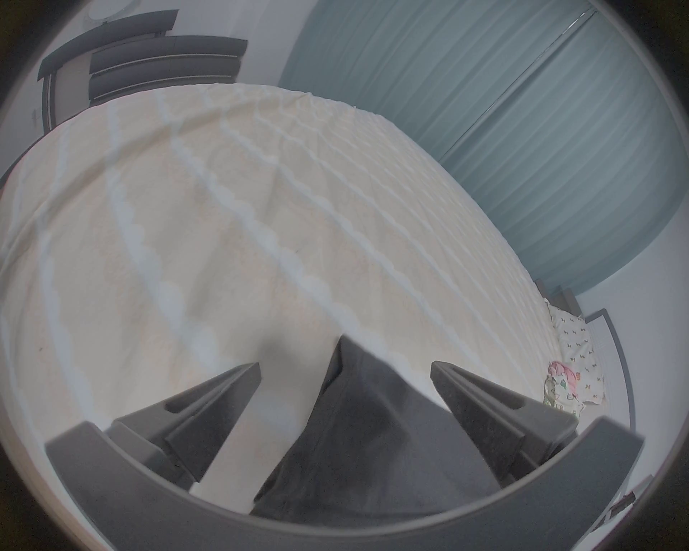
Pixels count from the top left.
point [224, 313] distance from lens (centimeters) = 9.6
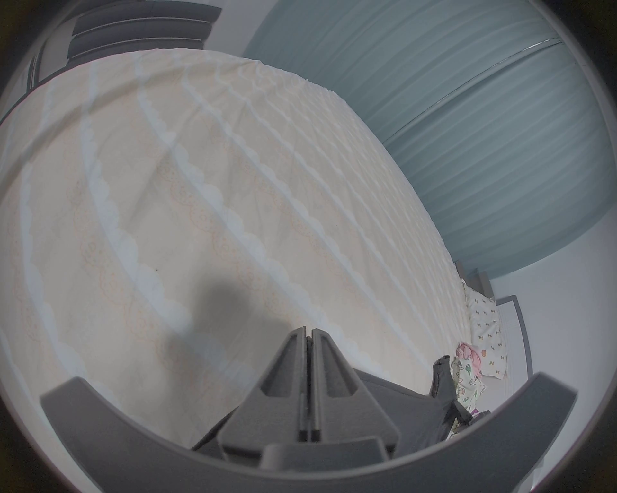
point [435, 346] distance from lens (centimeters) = 31.5
